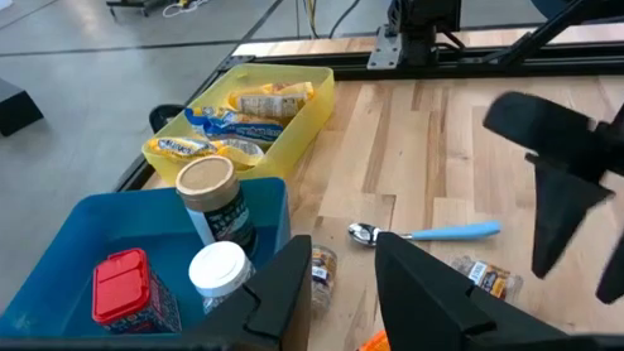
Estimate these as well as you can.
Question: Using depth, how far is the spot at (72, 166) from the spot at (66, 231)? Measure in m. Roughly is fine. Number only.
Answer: 2.2

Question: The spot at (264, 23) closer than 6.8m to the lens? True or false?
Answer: true

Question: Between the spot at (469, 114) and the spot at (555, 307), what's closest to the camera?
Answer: spot at (555, 307)

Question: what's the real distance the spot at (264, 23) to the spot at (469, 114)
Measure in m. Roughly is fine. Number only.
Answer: 3.3

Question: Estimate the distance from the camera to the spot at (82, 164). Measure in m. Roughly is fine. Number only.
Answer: 2.3

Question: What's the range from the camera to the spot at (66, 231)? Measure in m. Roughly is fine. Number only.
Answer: 0.4

